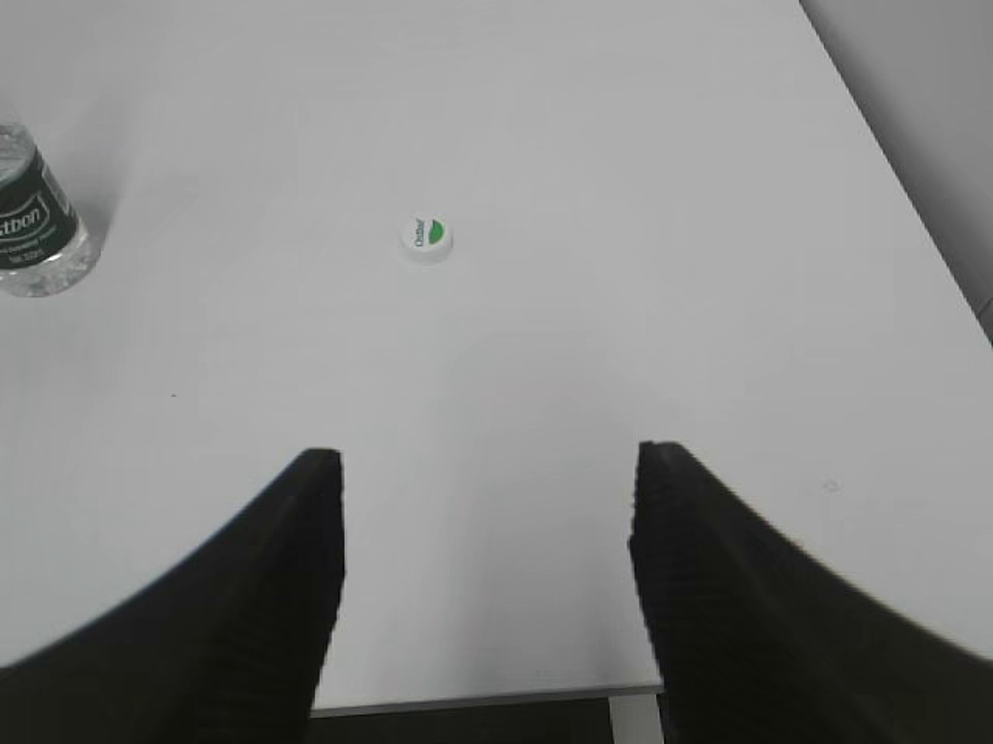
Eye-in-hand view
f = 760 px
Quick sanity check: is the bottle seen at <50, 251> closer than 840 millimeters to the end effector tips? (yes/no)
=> Yes.
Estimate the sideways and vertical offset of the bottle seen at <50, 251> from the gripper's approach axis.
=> 9 inches to the left, 2 inches down.
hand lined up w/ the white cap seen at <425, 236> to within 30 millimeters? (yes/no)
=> No.
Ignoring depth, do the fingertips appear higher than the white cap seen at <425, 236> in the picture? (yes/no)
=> No.
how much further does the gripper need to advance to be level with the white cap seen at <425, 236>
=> Roughly 14 inches.
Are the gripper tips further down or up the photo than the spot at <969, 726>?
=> Up.
